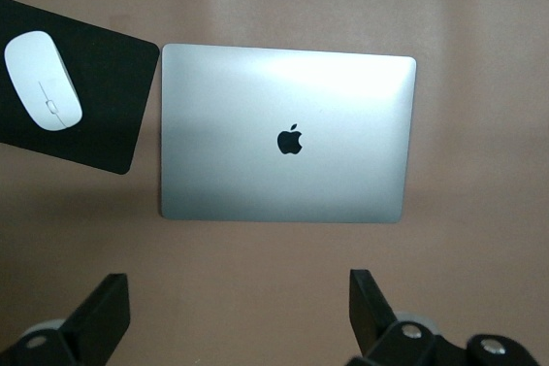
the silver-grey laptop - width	21cm
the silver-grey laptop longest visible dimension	30cm
